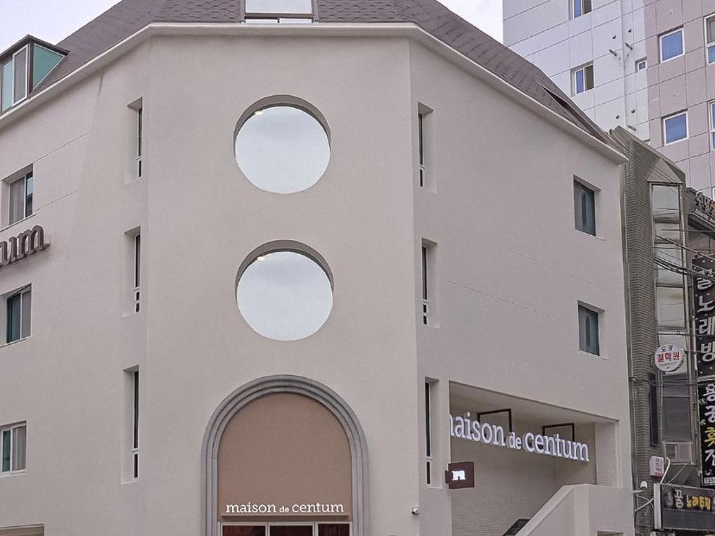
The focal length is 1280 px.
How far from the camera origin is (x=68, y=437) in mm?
33162

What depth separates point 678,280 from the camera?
47.7 m

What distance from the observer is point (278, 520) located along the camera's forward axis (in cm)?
3045

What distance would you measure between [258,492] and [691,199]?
27.6 metres

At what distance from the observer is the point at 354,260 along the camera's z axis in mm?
31731

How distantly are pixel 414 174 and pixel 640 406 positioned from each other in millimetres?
15624

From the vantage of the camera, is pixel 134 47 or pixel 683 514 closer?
pixel 134 47

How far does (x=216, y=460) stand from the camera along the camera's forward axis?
3031 centimetres

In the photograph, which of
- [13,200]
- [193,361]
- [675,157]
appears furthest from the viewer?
[675,157]

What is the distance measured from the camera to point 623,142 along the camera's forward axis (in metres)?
46.5

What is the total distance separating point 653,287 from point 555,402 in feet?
33.3

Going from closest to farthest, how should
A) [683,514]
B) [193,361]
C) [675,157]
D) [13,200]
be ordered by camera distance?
[193,361] < [13,200] < [683,514] < [675,157]

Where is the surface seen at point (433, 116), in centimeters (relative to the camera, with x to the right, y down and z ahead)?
(200, -398, 3382)

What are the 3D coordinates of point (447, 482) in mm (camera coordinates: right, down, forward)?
(2170, 5205, 31537)

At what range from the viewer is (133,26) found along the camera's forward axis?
34360 mm

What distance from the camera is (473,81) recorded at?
117 ft

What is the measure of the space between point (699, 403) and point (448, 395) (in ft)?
59.3

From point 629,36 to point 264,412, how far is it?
43.0 meters

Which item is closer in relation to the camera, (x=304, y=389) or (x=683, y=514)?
(x=304, y=389)

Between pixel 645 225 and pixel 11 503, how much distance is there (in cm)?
2399

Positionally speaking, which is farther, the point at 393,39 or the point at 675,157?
the point at 675,157

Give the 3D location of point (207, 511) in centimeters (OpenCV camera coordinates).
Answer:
(-350, 569, 2993)

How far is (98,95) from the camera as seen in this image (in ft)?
112
